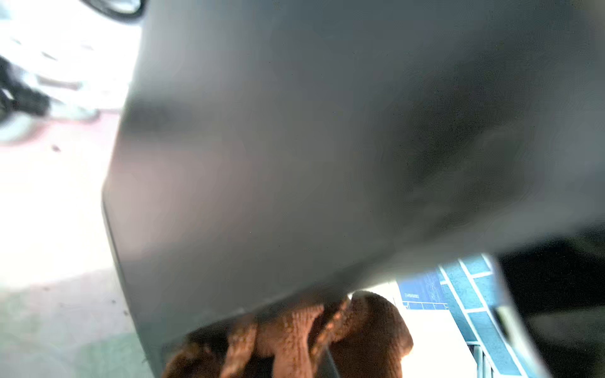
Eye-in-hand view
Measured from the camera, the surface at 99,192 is 120 mm away.
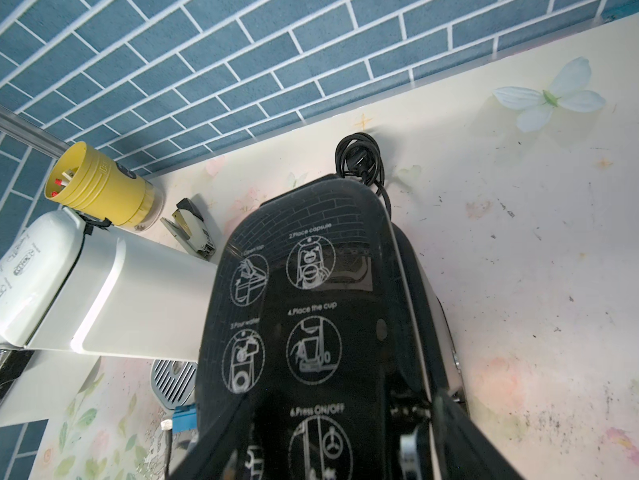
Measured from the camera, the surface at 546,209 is 292 mm away.
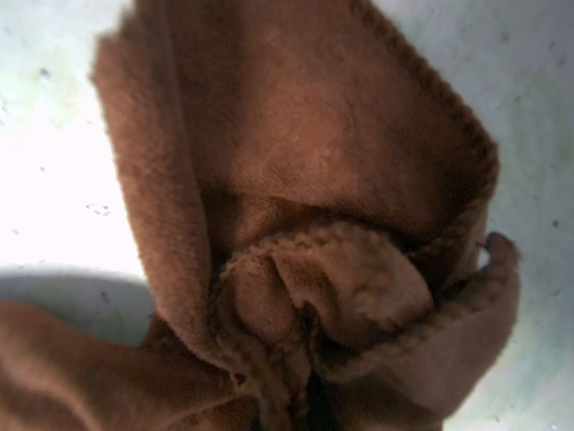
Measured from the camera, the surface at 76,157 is 72 mm away.
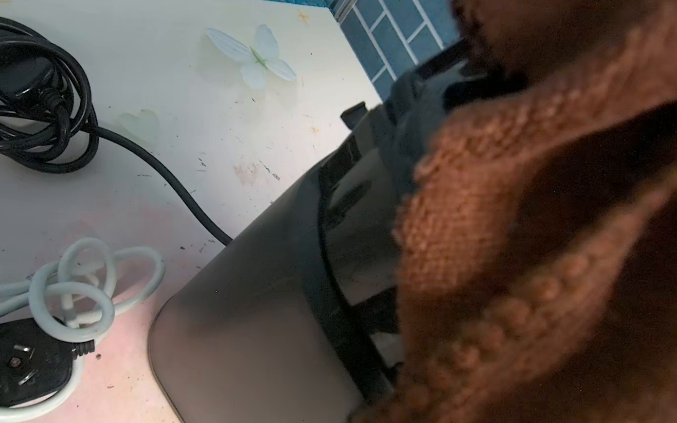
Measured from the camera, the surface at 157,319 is 202 mm away.
